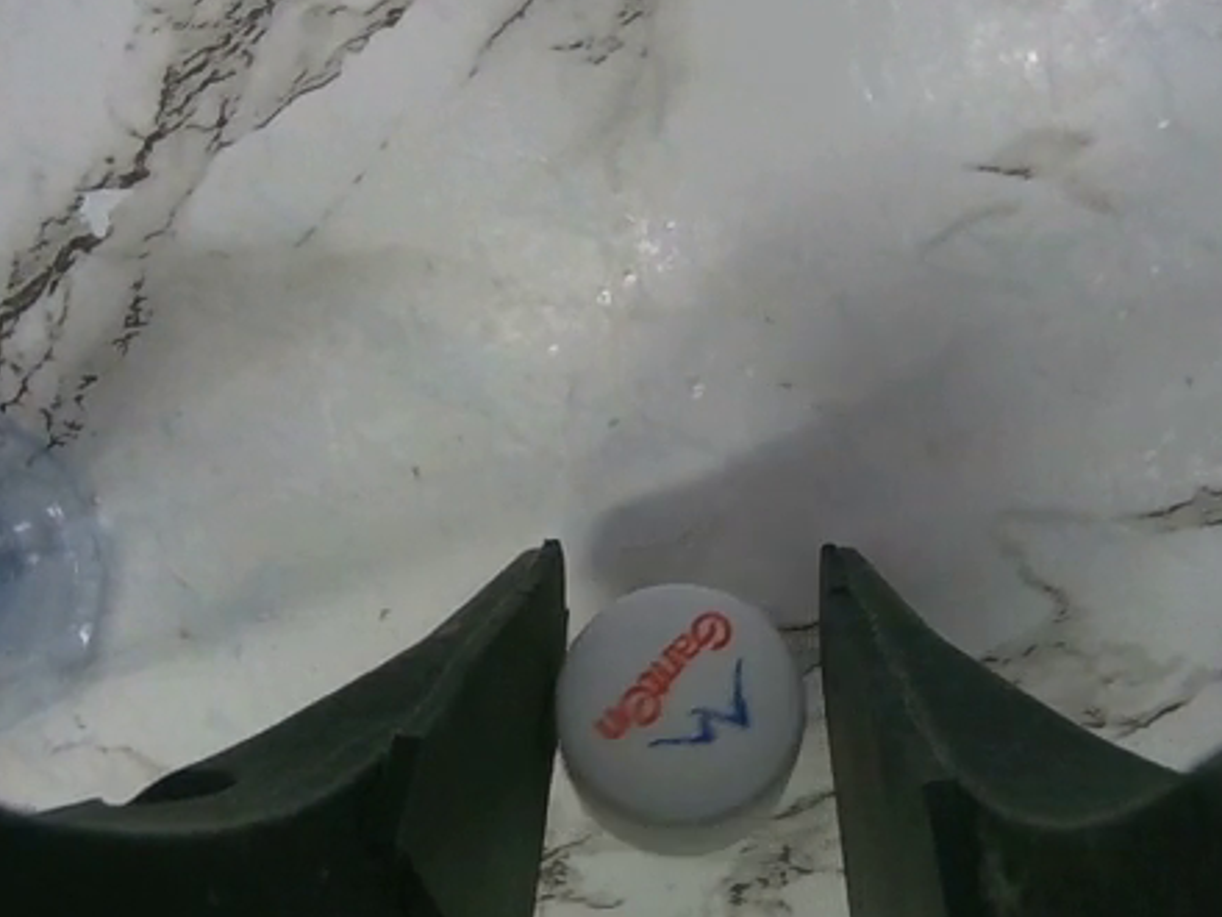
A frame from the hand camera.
[INFO] width across the white cap @ [684, 704] (centimeters): 3.0
[INFO] depth reading for the white cap @ [684, 704] (centimeters): 13.1
